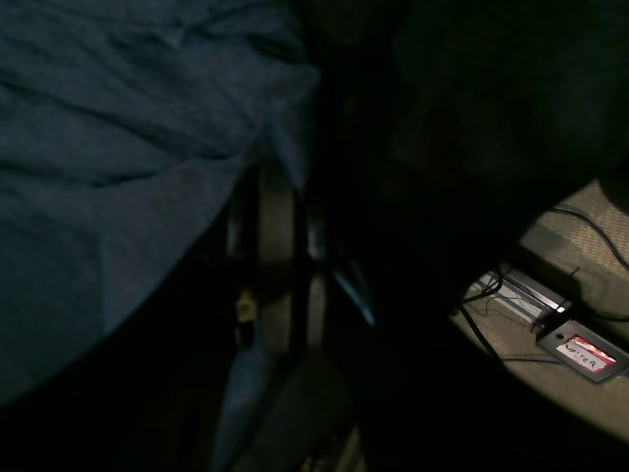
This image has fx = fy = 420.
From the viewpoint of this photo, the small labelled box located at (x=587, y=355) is 750 mm away.
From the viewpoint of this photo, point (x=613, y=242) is 720 mm away.
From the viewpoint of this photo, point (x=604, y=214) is 707 mm away.
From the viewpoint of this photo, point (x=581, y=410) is 896 mm away.
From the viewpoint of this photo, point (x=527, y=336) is 844 mm away.
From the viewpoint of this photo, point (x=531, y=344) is 849 mm away.
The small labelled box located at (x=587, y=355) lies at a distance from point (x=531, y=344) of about 109 mm.
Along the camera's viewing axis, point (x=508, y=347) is 885 mm out.
